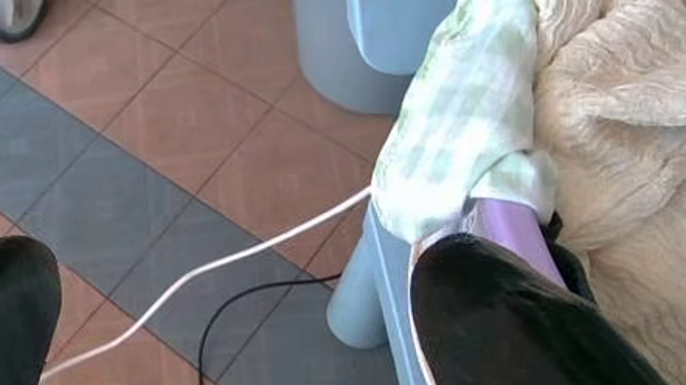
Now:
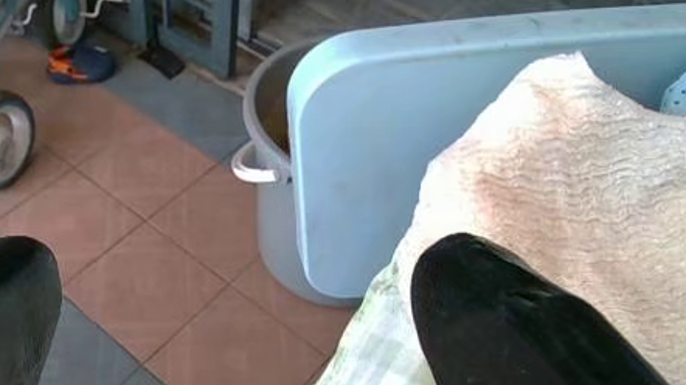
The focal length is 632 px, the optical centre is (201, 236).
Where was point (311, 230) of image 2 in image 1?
[363, 0]
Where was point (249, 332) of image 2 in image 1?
[297, 152]
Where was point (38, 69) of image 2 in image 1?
out of view
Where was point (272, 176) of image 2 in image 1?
out of view
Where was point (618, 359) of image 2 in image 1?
on the gripper
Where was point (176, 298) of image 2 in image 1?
[219, 127]
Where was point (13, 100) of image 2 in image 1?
out of view
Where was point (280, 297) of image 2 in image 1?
[326, 112]
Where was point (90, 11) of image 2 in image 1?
out of view
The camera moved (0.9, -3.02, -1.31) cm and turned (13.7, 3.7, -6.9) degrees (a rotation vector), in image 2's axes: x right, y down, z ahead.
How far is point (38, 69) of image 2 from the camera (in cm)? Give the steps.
Same point in image 1: out of view, so can't triangulate
Estimated depth ≈ 125.8 cm
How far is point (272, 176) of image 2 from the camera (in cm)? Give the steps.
Same point in image 1: out of view, so can't triangulate
Estimated depth ≈ 77.0 cm
